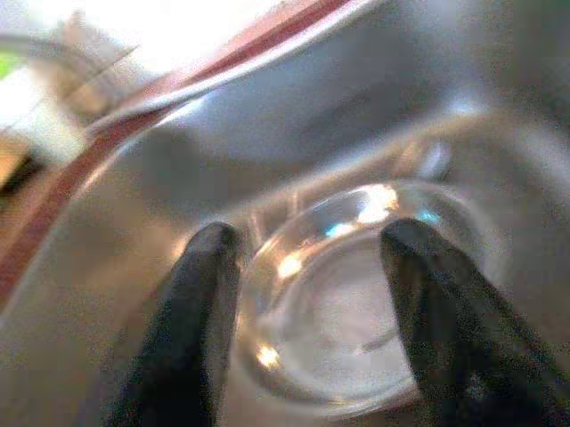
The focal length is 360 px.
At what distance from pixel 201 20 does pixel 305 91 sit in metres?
0.140

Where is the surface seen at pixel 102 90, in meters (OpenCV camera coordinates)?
(-0.198, -0.130, 0.385)

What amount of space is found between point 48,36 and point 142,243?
0.226 meters

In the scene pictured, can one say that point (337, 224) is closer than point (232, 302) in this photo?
No

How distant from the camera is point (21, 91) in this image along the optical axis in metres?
0.307

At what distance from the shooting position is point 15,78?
1.003 ft

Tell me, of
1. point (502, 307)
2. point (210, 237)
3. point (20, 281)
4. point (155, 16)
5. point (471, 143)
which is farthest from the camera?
point (155, 16)

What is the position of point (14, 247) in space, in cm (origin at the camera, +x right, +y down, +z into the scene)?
(-21.1, 3.0, 27.6)

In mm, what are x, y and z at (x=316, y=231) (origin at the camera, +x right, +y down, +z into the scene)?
(27, 19, 300)

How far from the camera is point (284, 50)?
27.8cm

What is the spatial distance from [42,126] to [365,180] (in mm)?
302

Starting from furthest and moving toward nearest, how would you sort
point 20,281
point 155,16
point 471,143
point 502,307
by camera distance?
point 155,16 → point 471,143 → point 20,281 → point 502,307

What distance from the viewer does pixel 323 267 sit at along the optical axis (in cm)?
27.8

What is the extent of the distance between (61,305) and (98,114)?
20.8cm

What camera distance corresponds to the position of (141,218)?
36.2 centimetres

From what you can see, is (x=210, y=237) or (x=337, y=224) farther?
(x=337, y=224)

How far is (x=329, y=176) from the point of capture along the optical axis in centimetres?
36.0

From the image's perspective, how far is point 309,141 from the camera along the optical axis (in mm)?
340

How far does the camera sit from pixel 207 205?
1.262 ft

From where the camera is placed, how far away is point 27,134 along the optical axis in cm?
31.6

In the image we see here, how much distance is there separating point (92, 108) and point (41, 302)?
0.698 ft

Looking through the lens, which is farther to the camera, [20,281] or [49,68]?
[49,68]

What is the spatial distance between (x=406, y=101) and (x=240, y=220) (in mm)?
203
